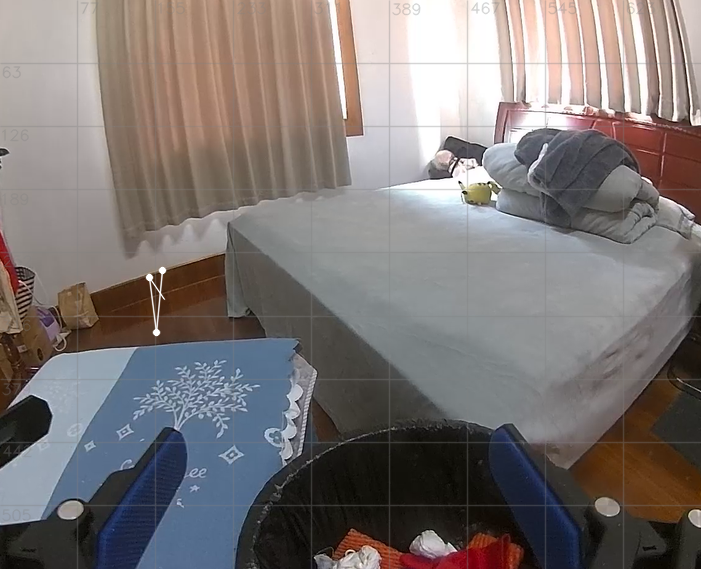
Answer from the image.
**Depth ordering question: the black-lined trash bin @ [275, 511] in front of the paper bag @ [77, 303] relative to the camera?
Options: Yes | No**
Yes

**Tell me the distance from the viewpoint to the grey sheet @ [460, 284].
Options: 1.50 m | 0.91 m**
0.91 m

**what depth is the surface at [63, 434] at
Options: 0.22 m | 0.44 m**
0.44 m

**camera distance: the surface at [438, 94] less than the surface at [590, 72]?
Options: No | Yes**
No

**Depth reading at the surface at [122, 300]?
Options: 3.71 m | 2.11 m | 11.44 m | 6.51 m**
2.11 m

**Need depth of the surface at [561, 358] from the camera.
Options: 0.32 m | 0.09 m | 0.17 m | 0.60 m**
0.60 m

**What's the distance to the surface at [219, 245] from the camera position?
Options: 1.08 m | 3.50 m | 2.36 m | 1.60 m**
2.36 m

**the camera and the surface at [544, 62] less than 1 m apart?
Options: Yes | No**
No

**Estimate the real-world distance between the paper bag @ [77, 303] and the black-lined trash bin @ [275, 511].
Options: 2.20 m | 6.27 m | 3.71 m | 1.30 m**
2.20 m

